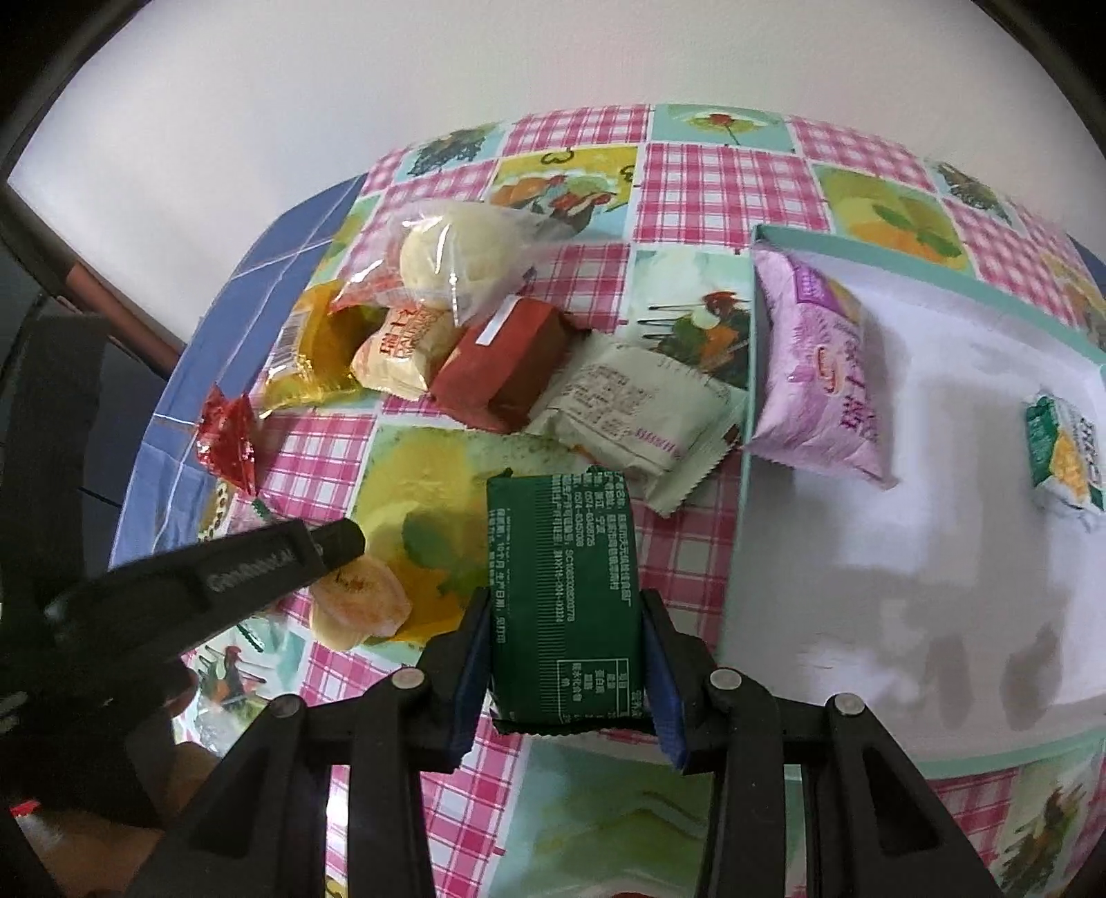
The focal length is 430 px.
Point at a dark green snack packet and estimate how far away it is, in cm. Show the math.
Location: (562, 556)
Edges: (492, 604), (636, 598)
Apparent size = √((636 − 492)² + (604 − 598)²) = 144 px
Actual size ≈ 3.6 cm
Depth = focal length × actual size ÷ apparent size = 430 × 3.6 ÷ 144 = 10.8 cm
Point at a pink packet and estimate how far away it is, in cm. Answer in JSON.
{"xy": [816, 422], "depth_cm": 11.7}
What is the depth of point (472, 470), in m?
0.19
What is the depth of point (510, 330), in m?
0.18
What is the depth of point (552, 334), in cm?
18.3
